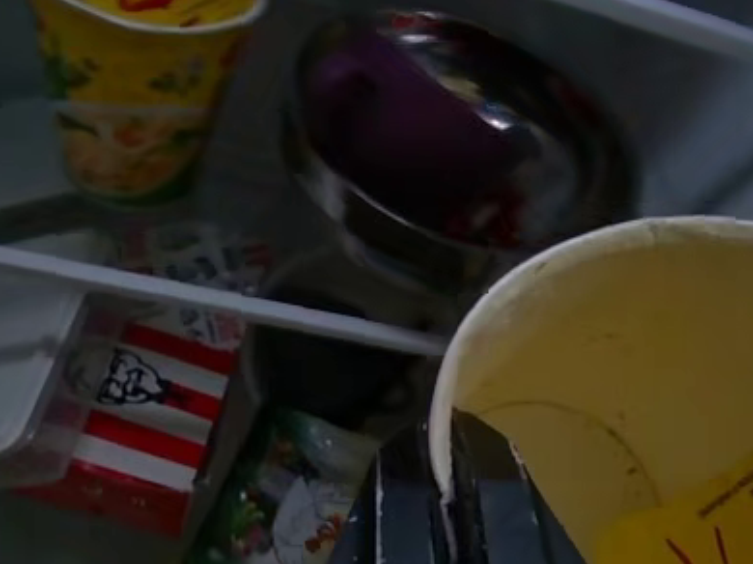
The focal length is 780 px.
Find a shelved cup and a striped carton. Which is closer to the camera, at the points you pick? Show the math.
Shelved cup: pixel (139, 43), depth ~ 31.3 cm
Striped carton: pixel (143, 410), depth ~ 50.8 cm
Comparison: 31.3 < 50.8
Answer: shelved cup
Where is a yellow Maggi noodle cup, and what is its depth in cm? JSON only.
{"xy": [713, 497], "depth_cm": 14.4}
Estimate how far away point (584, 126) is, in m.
0.400
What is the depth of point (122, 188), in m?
0.398
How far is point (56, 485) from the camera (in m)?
0.505
